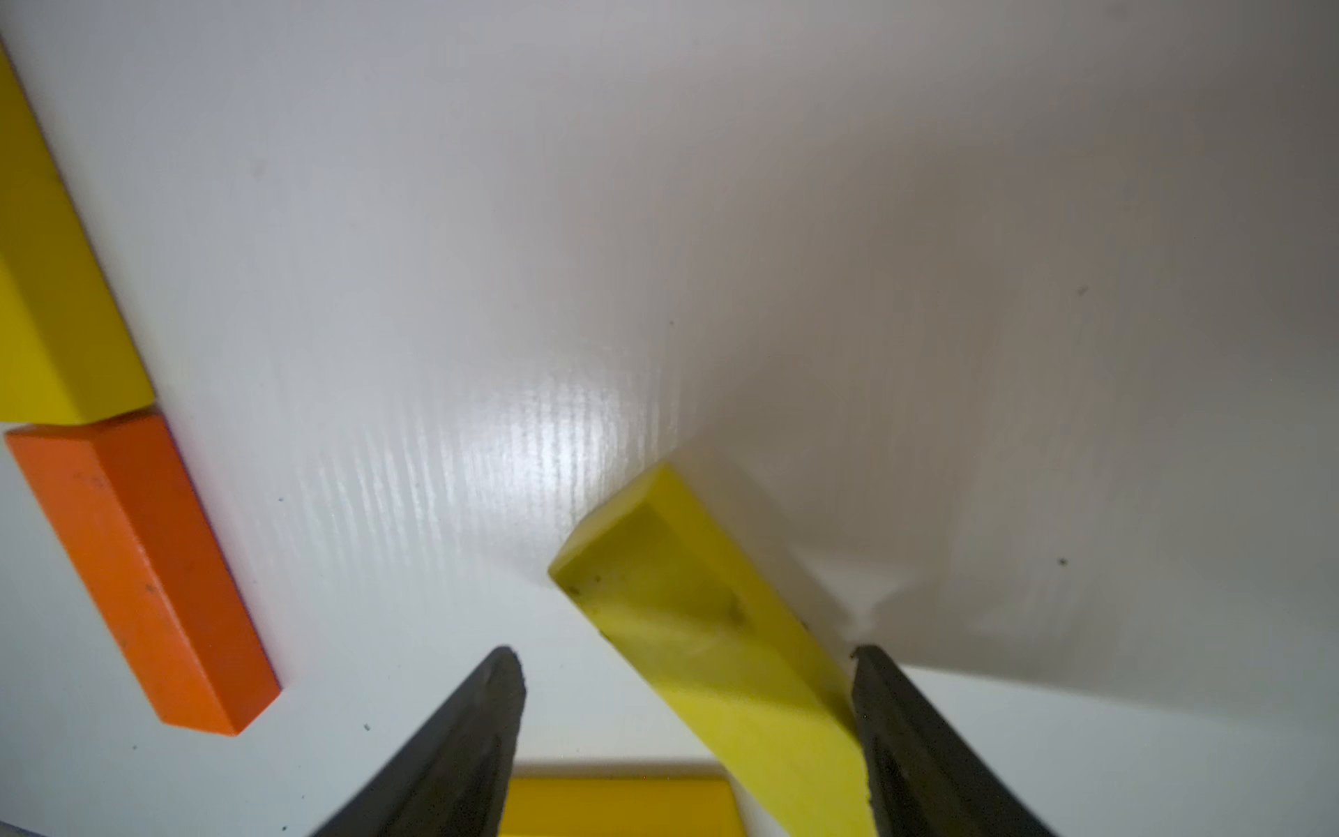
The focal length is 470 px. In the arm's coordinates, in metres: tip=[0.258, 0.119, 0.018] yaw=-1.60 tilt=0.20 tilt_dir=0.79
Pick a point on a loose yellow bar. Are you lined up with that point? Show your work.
Loose yellow bar: at (694, 623)
Spot straight below the gripper: (683, 675)
Gap right in the image ~ 0.003 m
Gap up in the image ~ 0.013 m
Image right, in the arm's axes = (cos(yaw), sin(yaw)) = (cos(-1.60), sin(-1.60)) = (-0.029, -1.000)
Image up, in the arm's axes = (-sin(yaw), cos(yaw)) = (1.000, -0.029)
Move = gap right * image right + gap up * image up = 0.003 * (-0.029, -1.000) + 0.013 * (1.000, -0.029) = (0.013, -0.003) m
Goal = tip + move = (0.258, 0.119) + (0.013, -0.003) = (0.271, 0.116) m
Distance to move = sqrt(0.013**2 + (-0.003)**2) = 0.013 m
Lined up (within 0.02 m)? 0.013 < 0.02, so yes
